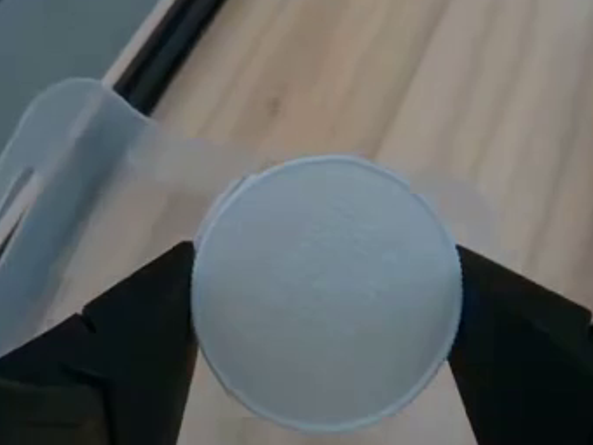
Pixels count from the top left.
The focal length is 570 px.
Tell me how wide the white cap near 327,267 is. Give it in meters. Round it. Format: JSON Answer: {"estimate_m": 0.04}
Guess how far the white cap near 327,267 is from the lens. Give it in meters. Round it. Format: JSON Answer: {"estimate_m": 0.09}
